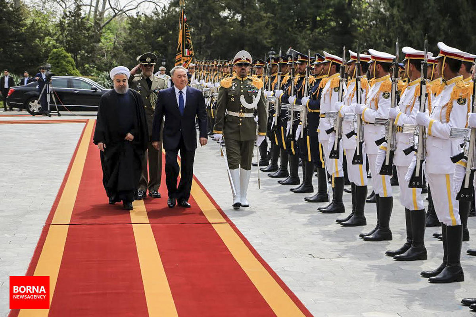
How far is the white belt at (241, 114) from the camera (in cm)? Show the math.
Edge pixels: (225, 113), (253, 116)
Real span ≈ 41.2 cm
Span in the image = √((253 − 225)² + (116 − 113)²) = 28 px
Focal length ≈ 720 px
Distance = focal length × real span / span in the image = 720 × 41.2 / 28 = 1059.4 cm
